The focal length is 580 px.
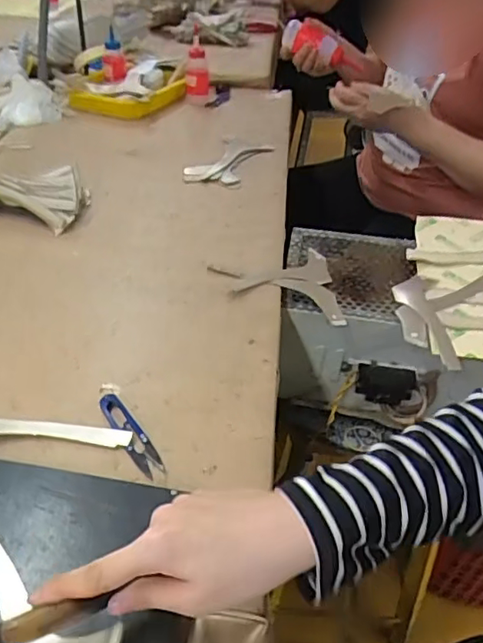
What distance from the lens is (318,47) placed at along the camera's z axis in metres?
1.067

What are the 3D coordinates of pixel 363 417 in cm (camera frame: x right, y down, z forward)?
(16.6, 13.0, 78.2)

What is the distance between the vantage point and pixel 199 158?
1.044 m

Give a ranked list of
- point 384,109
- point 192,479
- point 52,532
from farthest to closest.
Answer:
point 384,109
point 192,479
point 52,532

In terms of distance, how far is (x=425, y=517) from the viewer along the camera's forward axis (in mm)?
368

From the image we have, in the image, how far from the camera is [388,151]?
1.081 meters

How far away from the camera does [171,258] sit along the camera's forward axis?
74.7 cm

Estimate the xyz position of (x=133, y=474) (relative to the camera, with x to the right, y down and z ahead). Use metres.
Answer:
(-0.092, 0.130, 0.482)

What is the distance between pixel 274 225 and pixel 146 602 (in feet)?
1.965

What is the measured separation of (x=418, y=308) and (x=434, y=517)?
385mm

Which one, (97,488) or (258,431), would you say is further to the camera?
(258,431)

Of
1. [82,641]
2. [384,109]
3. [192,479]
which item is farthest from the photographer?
[384,109]

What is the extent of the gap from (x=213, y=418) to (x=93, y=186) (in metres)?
0.513

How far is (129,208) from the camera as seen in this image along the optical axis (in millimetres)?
849

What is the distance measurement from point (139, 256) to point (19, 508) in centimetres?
40.6

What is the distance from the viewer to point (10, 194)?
2.617 ft

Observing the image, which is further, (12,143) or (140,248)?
(12,143)

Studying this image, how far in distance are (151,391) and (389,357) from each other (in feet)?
1.060

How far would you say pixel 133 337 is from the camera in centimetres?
61.9

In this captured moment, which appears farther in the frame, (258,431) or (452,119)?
(452,119)

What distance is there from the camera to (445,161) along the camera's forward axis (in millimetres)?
1027

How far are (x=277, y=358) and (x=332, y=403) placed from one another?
18.3cm

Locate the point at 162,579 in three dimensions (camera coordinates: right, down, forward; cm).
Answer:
(-4.6, 15.1, 32.9)
